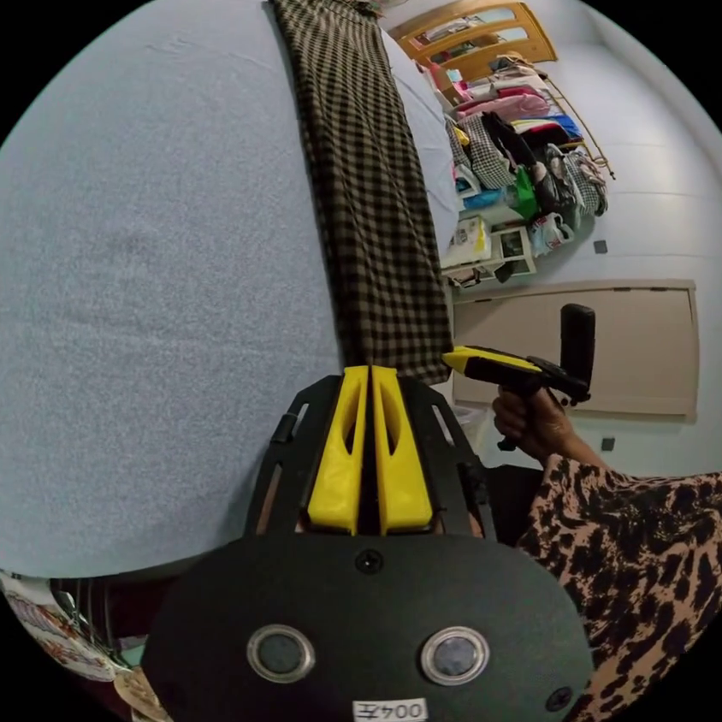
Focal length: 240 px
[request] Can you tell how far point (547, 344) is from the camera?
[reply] 178.3cm
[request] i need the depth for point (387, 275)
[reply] 27.4cm
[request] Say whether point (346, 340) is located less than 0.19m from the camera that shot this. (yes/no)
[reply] no
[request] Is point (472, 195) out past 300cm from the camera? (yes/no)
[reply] no
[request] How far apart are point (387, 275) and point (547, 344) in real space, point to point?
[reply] 222.7cm
